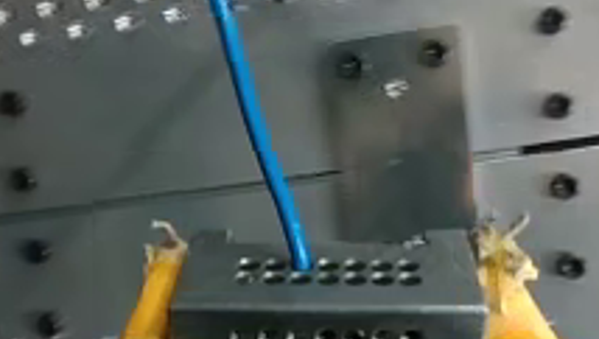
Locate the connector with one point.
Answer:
(323,317)

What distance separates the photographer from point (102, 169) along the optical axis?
0.362 metres

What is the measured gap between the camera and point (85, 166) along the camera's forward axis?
364mm

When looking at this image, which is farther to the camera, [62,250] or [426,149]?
[62,250]

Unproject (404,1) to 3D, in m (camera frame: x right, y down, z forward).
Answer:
(0.041, -0.066, 0.336)

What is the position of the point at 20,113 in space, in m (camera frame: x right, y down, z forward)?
(-0.118, -0.023, 0.367)

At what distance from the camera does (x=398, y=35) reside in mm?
335

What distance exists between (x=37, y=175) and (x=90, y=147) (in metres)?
0.027

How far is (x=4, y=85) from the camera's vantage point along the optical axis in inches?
14.48

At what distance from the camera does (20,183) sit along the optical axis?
0.369 m

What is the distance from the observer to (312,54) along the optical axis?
0.344 metres

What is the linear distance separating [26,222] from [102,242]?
35 mm

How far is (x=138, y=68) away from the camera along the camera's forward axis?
1.173 ft

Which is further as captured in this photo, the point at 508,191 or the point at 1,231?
the point at 1,231

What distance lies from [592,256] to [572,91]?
2.58 inches

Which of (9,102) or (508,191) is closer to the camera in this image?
(508,191)

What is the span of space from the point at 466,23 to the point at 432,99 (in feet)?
0.104

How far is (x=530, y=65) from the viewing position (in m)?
0.330
